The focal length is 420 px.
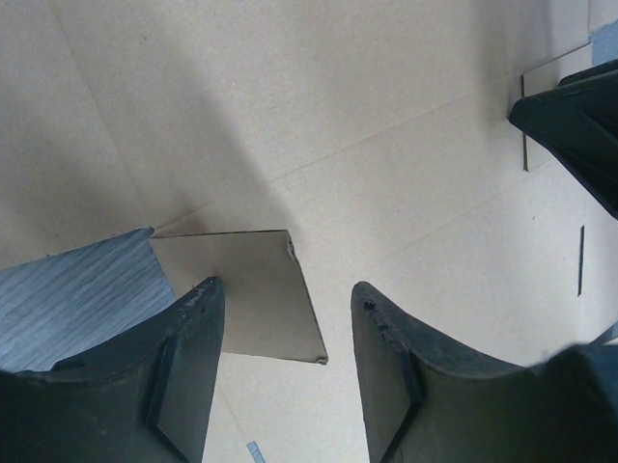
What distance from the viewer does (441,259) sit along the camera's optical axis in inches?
8.98

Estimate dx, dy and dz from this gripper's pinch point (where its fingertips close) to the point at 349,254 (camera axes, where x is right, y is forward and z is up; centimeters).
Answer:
(2.7, 4.6, 0.8)

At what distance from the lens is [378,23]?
0.549 feet

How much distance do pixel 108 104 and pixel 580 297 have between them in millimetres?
338

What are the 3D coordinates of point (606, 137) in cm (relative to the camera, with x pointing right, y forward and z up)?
(12.6, 18.0, 4.0)

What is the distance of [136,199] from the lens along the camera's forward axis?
142mm

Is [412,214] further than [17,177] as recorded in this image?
Yes

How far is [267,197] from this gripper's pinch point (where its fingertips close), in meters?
0.038

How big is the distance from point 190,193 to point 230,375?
85mm

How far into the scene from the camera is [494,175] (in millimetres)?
228

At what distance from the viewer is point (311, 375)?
20.7 cm

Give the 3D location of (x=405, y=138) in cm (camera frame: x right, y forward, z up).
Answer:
(4.3, 19.1, 4.2)

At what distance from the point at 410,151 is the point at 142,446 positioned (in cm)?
16.5

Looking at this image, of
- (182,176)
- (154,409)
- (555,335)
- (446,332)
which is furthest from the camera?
(555,335)

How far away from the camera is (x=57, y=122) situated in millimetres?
124

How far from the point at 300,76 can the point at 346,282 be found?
95mm

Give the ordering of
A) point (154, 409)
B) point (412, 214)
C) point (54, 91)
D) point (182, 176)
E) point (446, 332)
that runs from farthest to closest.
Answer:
point (446, 332) > point (412, 214) > point (182, 176) > point (54, 91) > point (154, 409)

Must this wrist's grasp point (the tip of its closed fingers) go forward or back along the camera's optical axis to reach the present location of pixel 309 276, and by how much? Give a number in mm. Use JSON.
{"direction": "forward", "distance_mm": 39}

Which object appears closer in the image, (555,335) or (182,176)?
(182,176)

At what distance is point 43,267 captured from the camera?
0.444ft

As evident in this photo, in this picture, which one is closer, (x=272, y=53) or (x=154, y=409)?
(x=154, y=409)

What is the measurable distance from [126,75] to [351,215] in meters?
0.106

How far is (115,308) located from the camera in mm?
151

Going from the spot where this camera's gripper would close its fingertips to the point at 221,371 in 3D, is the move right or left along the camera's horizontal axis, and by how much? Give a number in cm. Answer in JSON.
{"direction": "left", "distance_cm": 3.0}

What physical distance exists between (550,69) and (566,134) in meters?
0.051

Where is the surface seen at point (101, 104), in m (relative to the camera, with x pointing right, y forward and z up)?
(-0.066, 0.129, 0.040)

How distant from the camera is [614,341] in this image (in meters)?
0.347
